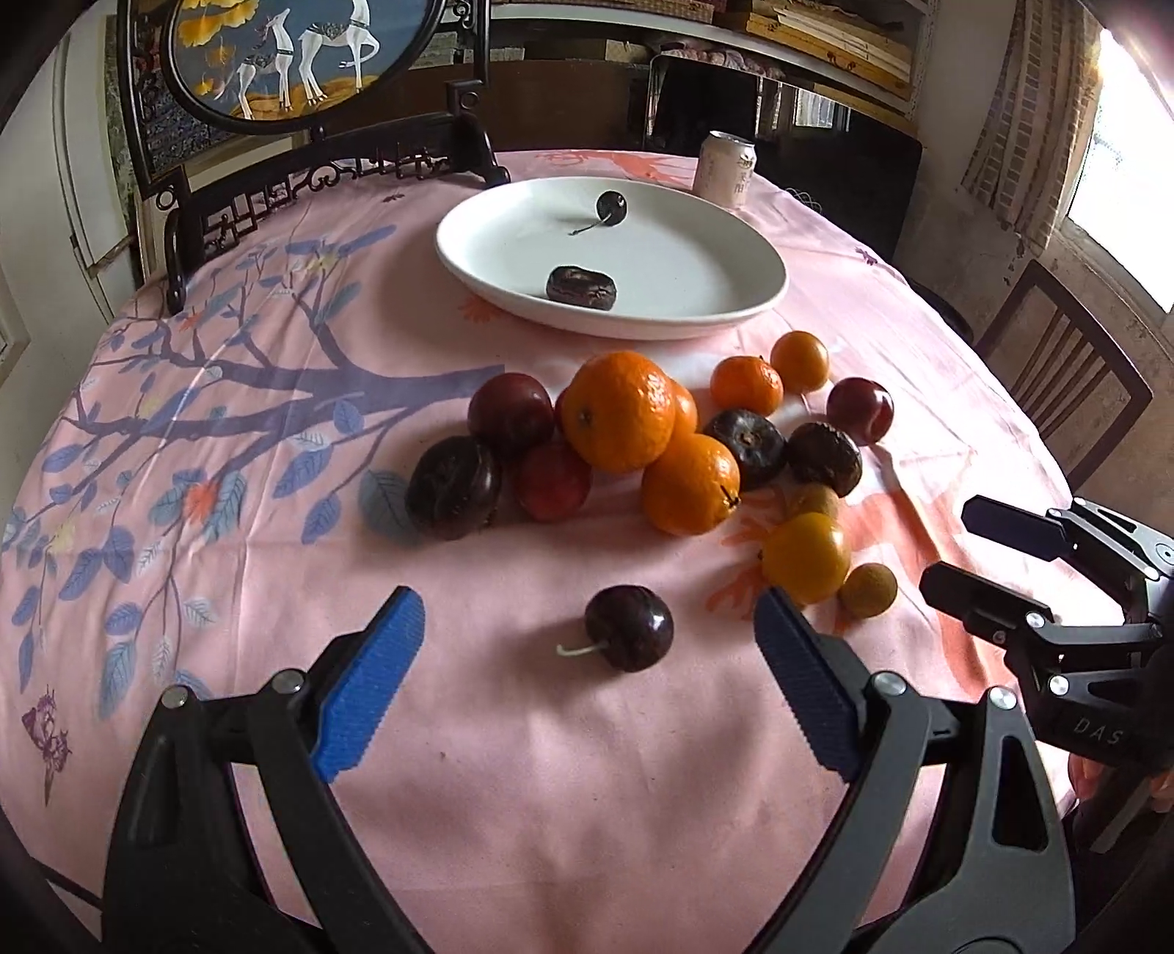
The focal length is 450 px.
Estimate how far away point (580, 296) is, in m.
0.246
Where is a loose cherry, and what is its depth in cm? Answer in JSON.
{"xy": [630, 627], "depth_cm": 13.8}
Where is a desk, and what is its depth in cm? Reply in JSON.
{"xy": [513, 807], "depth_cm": 11.4}
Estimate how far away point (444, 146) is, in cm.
41.5
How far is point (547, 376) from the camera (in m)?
0.236
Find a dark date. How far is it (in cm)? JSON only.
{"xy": [580, 287], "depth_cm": 24.6}
